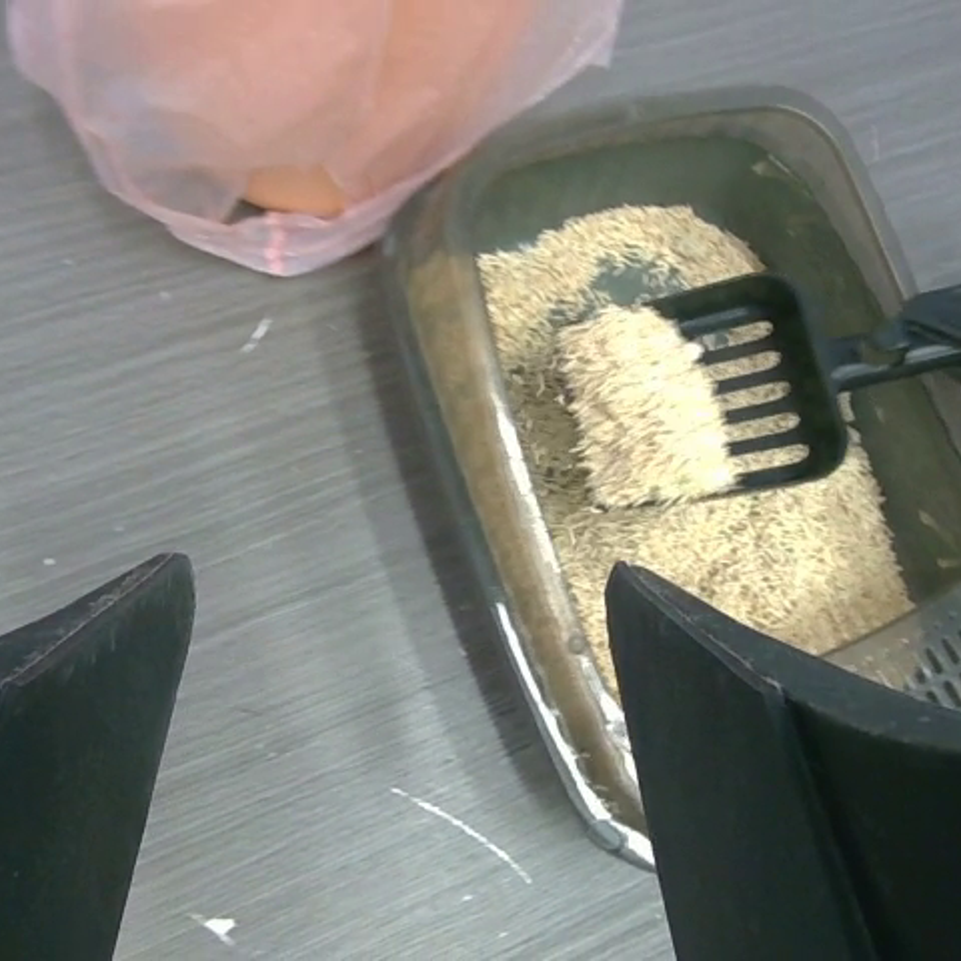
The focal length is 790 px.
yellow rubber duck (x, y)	not in view
pixel of the loaded scoop	x=769, y=383
